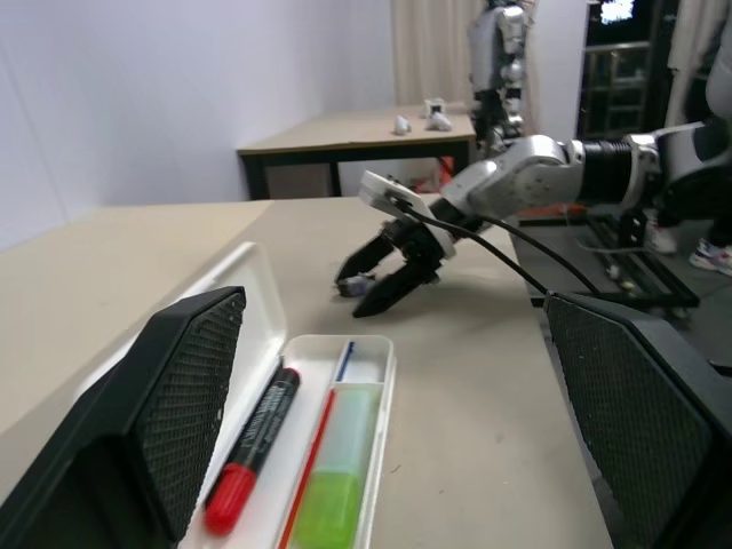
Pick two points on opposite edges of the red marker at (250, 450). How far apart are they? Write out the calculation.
Real size ≈ 2.0 cm
Opposite edges: (236, 444), (266, 458)
Apparent size = √((266 − 236)² + (458 − 444)²) = 33 px
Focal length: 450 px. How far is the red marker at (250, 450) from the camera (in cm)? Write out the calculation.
Depth = focal length × real size / apparent size = 450 × 2.0 / 33 = 27.3 cm
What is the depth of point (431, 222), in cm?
39.1
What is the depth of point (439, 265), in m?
0.412
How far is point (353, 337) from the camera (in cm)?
38.4
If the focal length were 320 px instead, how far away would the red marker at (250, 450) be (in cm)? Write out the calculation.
Depth = focal length × real size / apparent size = 320 × 2.0 / 33 = 19.4 cm
